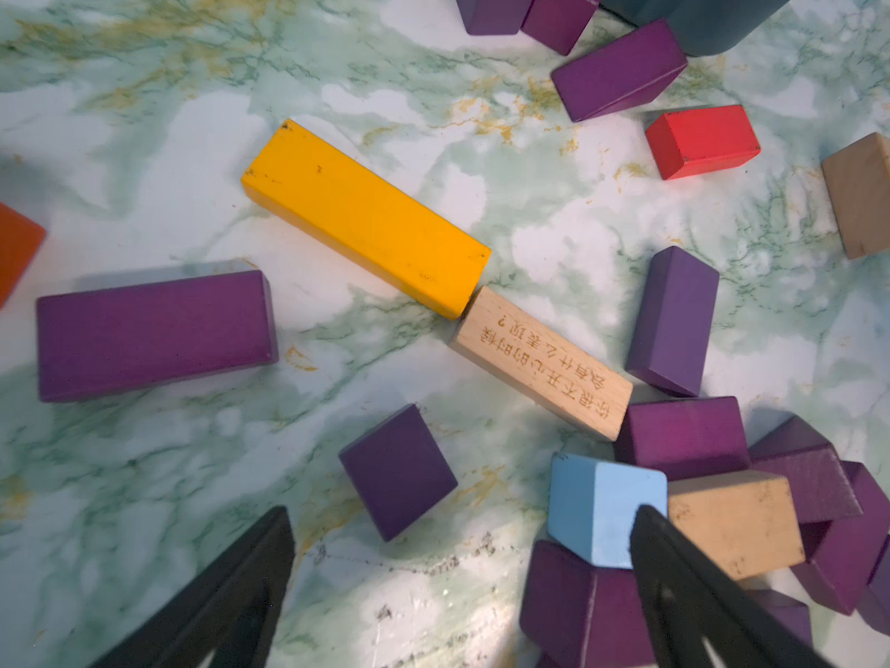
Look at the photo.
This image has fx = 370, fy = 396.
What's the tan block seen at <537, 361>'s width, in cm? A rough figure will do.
3 cm

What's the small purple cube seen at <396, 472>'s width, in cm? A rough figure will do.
3 cm

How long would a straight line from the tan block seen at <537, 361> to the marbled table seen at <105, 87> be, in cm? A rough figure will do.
19 cm

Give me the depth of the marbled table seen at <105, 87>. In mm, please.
138 mm

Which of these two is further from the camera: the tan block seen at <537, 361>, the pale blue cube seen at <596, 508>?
the tan block

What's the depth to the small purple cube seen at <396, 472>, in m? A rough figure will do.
0.13 m

